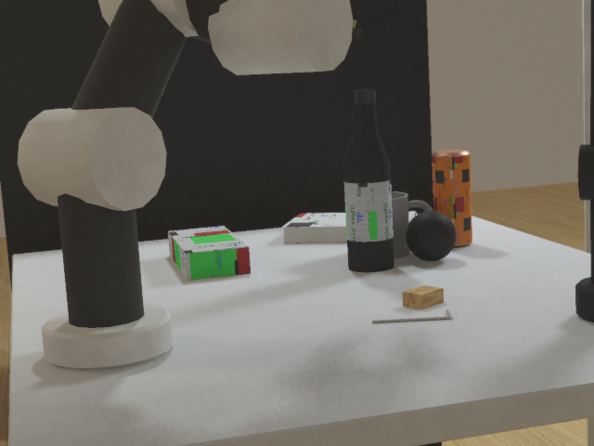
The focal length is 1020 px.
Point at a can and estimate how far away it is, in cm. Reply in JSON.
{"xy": [454, 191], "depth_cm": 141.4}
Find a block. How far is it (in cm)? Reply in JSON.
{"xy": [422, 296], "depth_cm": 110.4}
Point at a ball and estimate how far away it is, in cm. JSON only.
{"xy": [431, 235], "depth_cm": 131.7}
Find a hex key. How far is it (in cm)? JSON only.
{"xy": [415, 319], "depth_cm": 105.7}
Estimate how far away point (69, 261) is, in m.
0.967
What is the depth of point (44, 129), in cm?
95.8
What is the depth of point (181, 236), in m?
1.436
